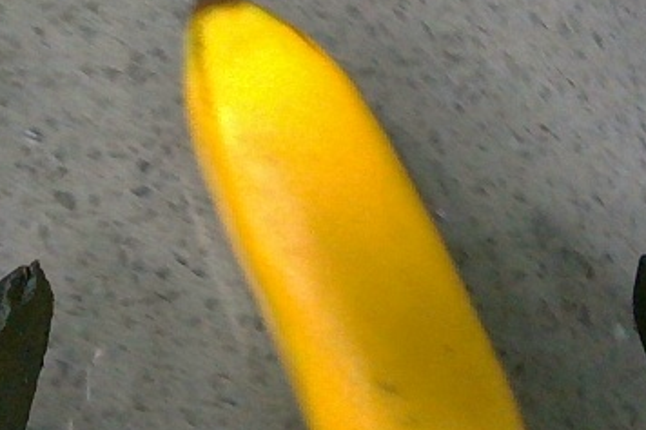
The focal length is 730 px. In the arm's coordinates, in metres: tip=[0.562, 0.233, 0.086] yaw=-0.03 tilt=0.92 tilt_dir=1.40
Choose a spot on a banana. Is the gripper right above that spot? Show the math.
Banana: at (316, 218)
Where the gripper would land: (298, 290)
Error right in the picture ~ 0.003 m
Error up in the picture ~ 0.011 m
Picture right, in the arm's axes = (cos(yaw), sin(yaw)) = (cos(-0.03), sin(-0.03)) = (1.000, -0.030)
Picture up, in the arm's axes = (-sin(yaw), cos(yaw)) = (0.030, 1.000)
Move = error right * picture right + error up * picture up = 0.003 * (1.000, -0.030) + 0.011 * (0.030, 1.000) = (0.003, 0.011) m
Goal = tip + move = (0.562, 0.233) + (0.003, 0.011) = (0.565, 0.244) m
Length of the move = sqrt(0.003**2 + 0.011**2) = 0.011 m
Lined up (within 0.02 m)? 0.011 < 0.02, so yes
